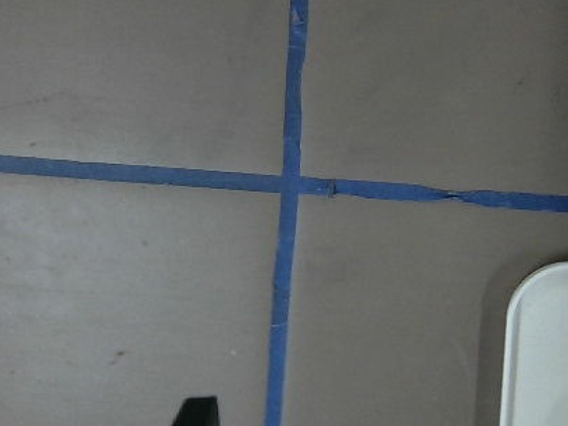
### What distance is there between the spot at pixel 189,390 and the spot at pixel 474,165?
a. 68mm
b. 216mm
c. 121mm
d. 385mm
b

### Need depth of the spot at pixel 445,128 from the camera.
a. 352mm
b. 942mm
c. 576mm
a

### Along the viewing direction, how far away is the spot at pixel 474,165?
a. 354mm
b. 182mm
a

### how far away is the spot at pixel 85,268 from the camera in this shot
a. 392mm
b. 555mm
a

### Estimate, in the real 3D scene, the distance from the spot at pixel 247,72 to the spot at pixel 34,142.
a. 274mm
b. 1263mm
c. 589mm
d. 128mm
d

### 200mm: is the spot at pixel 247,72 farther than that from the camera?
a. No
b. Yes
b

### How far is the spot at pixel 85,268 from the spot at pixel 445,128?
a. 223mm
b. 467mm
a

